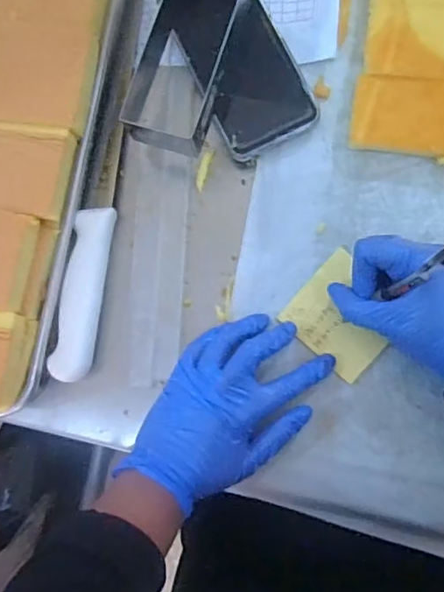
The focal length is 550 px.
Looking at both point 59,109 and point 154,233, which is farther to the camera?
point 154,233

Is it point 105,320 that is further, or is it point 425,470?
point 105,320

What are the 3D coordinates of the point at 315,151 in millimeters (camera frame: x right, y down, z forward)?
(76, -117, 441)

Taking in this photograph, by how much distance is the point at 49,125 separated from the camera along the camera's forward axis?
414mm

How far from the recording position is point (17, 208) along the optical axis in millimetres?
405

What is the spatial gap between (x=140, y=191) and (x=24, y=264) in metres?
0.12

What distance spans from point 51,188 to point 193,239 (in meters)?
0.12

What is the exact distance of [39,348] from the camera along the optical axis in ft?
1.39

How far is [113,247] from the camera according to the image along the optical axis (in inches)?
18.09

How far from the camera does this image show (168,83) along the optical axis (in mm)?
450

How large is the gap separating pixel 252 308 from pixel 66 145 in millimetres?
194

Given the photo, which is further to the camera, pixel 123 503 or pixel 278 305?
pixel 278 305

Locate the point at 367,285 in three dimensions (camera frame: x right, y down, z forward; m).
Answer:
(0.100, -0.008, 0.379)

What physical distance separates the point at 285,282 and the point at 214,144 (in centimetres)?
13.1

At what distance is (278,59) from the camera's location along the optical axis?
0.43m

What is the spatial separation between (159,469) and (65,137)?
10.20 inches

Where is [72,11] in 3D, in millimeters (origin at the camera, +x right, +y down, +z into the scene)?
(-117, -222, 421)

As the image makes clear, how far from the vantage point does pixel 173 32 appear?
44.7cm

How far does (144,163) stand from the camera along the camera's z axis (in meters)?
0.46

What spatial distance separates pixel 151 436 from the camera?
0.40 m

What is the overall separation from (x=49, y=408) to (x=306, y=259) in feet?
0.80
